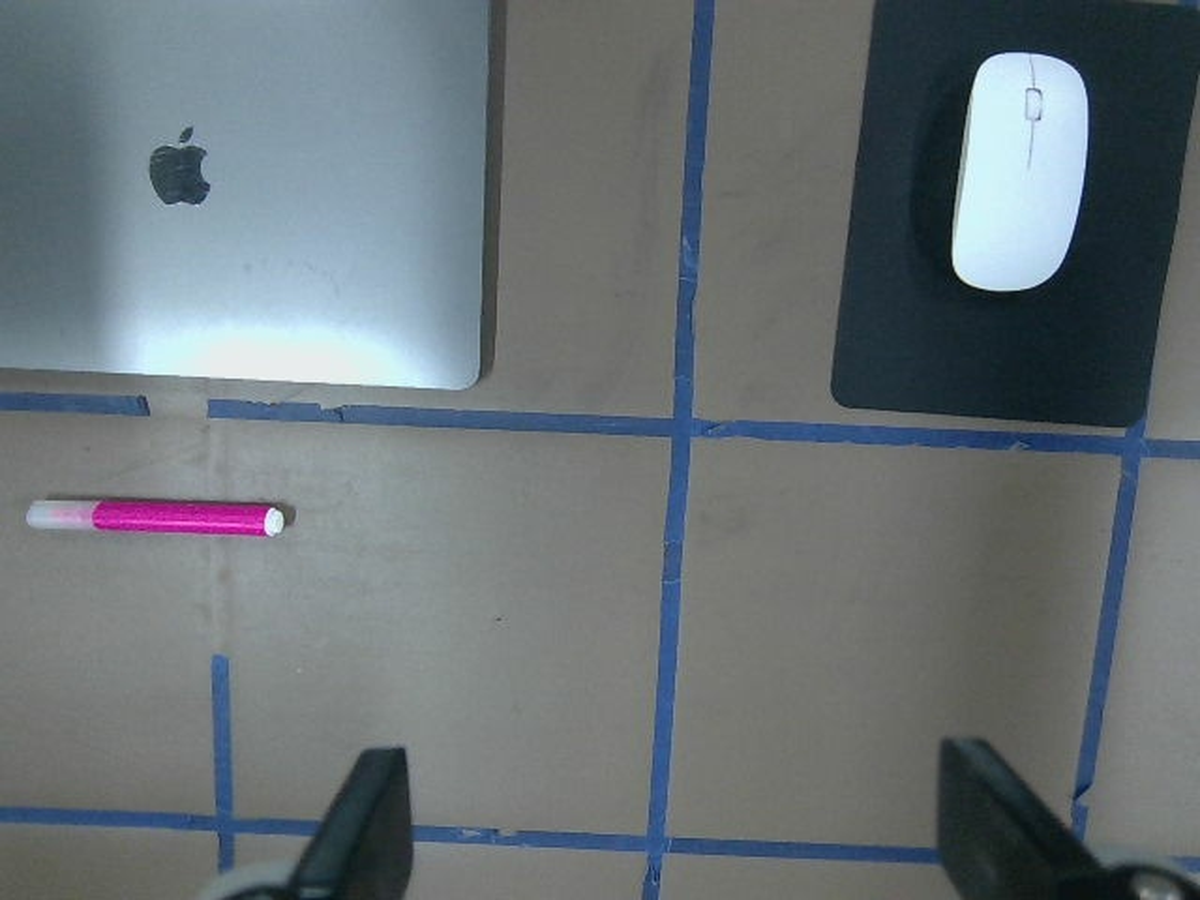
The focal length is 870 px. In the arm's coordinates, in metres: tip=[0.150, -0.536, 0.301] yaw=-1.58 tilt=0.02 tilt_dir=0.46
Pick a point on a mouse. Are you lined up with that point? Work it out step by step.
Mouse: at (1022, 160)
Going straight down, the gripper lands at: (634, 507)
Error right in the picture ≈ 0.187 m
Error up in the picture ≈ 0.168 m
Picture right, in the arm's axes = (cos(yaw), sin(yaw)) = (cos(-1.58), sin(-1.58)) = (-0.009, -1.000)
Picture up, in the arm's axes = (-sin(yaw), cos(yaw)) = (1.000, -0.009)
Move = error right · picture right + error up · picture up = 0.187 · (-0.009, -1.000) + 0.168 · (1.000, -0.009) = (0.166, -0.189) m
Goal = tip + move = (0.150, -0.536) + (0.166, -0.189) = (0.316, -0.725) m
Distance to move = √(0.166² + (-0.189)²) = 0.252 m
Lined up (within 0.02 m)? 0.252 ≥ 0.02, so no
